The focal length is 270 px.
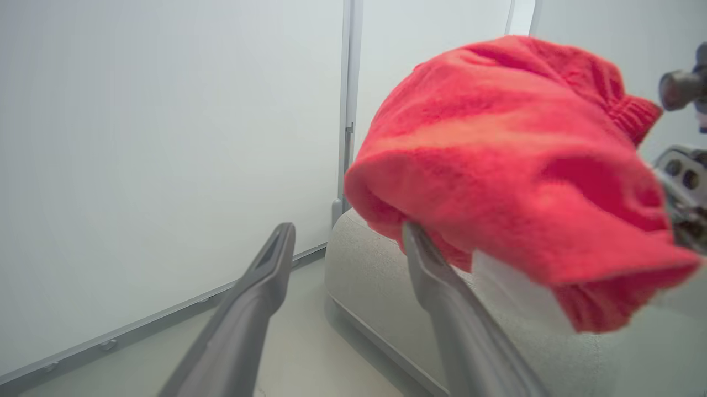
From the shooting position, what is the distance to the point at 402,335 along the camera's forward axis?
517mm

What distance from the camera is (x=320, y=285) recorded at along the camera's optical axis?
2.880 ft

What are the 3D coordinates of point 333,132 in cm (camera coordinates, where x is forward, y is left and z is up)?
(86.9, 6.0, 19.1)

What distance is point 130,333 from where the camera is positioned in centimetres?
66.9

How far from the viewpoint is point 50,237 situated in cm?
46.8

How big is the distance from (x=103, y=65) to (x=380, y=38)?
73.7 centimetres

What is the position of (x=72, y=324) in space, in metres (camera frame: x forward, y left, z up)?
(0.533, 0.585, -0.278)

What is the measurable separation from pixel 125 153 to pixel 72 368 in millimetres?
521

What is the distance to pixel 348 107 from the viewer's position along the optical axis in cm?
88.5

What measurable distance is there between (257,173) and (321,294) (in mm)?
416

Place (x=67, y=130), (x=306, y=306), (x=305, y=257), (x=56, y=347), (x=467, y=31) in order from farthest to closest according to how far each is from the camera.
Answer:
(x=467, y=31) > (x=305, y=257) > (x=306, y=306) > (x=56, y=347) > (x=67, y=130)

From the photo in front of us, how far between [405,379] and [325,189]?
579mm

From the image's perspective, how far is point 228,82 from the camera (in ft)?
1.982

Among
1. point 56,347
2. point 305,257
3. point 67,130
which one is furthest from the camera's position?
point 305,257

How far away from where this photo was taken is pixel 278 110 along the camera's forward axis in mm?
711

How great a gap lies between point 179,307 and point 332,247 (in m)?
0.435

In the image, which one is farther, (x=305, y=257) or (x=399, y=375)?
(x=305, y=257)

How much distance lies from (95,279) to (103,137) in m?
0.300

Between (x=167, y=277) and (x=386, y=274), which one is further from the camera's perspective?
(x=167, y=277)

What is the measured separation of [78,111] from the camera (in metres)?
0.443

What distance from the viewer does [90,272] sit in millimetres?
530

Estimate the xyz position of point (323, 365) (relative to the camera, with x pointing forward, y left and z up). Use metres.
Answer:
(0.624, 0.066, -0.405)

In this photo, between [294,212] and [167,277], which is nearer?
[167,277]
